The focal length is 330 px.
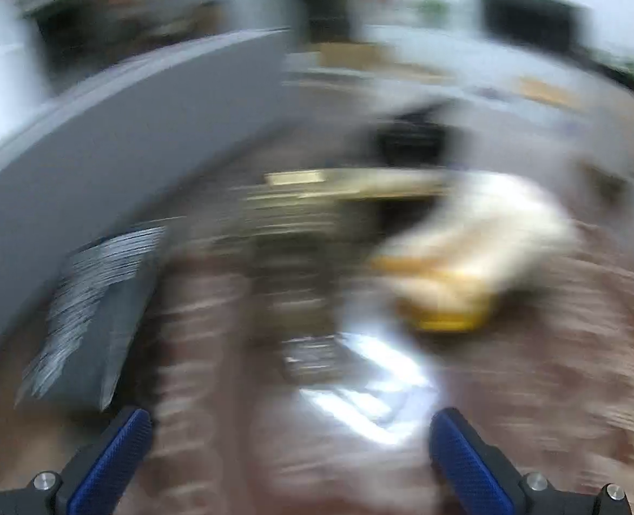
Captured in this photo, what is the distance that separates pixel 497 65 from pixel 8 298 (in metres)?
2.885

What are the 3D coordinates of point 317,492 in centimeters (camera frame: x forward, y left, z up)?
(10.0, -0.2, -8.5)

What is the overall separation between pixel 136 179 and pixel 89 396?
0.591ft

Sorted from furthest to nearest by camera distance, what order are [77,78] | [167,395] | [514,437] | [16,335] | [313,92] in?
1. [77,78]
2. [313,92]
3. [16,335]
4. [167,395]
5. [514,437]

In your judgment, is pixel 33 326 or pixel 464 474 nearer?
pixel 464 474

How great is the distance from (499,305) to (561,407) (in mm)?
62

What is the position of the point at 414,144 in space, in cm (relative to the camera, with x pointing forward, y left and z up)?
(21.3, -6.7, 7.8)

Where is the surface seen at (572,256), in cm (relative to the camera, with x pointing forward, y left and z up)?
(17.6, -17.2, 1.0)

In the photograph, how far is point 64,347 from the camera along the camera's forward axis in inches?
4.51

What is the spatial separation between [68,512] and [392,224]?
0.193m

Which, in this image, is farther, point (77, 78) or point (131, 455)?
point (77, 78)

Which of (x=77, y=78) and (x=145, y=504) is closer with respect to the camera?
(x=145, y=504)

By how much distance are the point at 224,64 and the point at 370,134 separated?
0.142 m

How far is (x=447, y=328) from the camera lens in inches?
5.26

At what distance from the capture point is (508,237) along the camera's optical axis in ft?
0.453

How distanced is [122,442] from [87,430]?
0.235ft

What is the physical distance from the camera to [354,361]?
14.0cm

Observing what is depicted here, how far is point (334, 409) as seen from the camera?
0.124m

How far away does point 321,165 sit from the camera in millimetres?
265

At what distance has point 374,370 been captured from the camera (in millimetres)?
136

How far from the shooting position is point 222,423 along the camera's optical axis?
12.2cm

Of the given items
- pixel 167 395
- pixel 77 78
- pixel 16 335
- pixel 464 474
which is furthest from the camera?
pixel 77 78

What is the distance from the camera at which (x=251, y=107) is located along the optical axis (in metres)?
0.292
